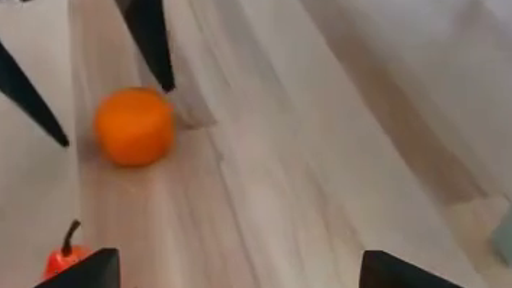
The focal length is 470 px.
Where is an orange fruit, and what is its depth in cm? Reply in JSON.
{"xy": [133, 120], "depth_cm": 24.2}
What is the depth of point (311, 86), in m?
0.30
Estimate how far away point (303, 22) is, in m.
0.34
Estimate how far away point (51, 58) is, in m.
0.33
